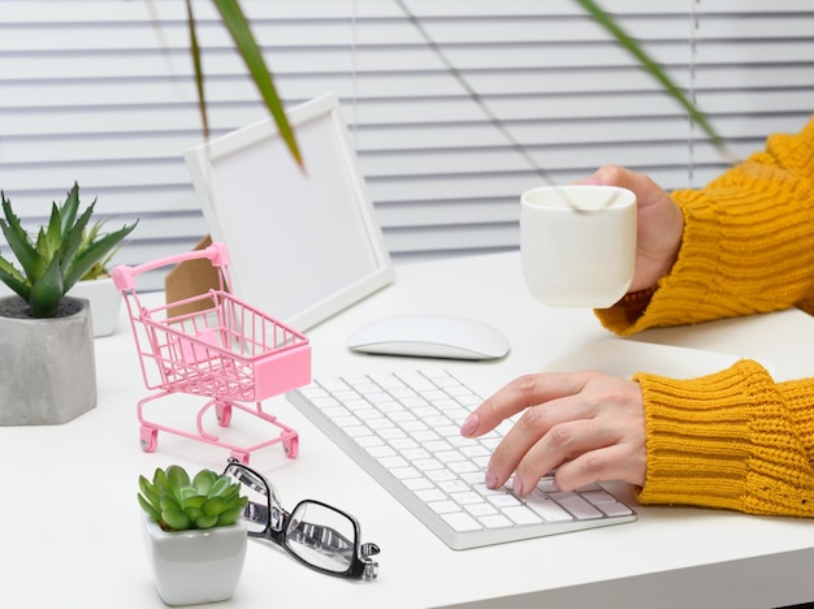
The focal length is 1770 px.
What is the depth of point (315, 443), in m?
1.14
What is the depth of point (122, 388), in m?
1.23
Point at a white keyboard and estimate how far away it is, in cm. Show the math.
Location: (444, 460)
Edge pixels: (306, 387), (633, 519)
Size in pixels = sqrt((633 - 306)^2 + (519 - 387)^2) = 353 px
Real size: about 22.0 cm
Distance from the camera = focal length * real size / size in pixels = 1770 * 22.0 / 353 = 110.3 cm
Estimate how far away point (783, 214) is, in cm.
142.6
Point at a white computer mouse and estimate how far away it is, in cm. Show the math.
Location: (431, 337)
Edge pixels: (351, 335), (507, 340)
Size in pixels = sqrt((507 - 351)^2 + (340 - 335)^2) = 156 px
Real size: about 11.5 cm
Distance from the camera = focal length * real size / size in pixels = 1770 * 11.5 / 156 = 130.5 cm
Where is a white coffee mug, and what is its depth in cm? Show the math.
Location: (577, 243)
Edge pixels: (575, 185), (581, 306)
Size in pixels = sqrt((581 - 575)^2 + (306 - 185)^2) = 121 px
Real size: about 8.4 cm
Distance from the camera = focal length * real size / size in pixels = 1770 * 8.4 / 121 = 122.9 cm
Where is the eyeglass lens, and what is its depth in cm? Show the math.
Location: (321, 536)
Edge pixels: (291, 513), (351, 562)
Size in pixels = sqrt((351 - 291)^2 + (562 - 513)^2) = 77 px
Real size: about 4.3 cm
Distance from the camera = focal length * real size / size in pixels = 1770 * 4.3 / 77 = 98.8 cm
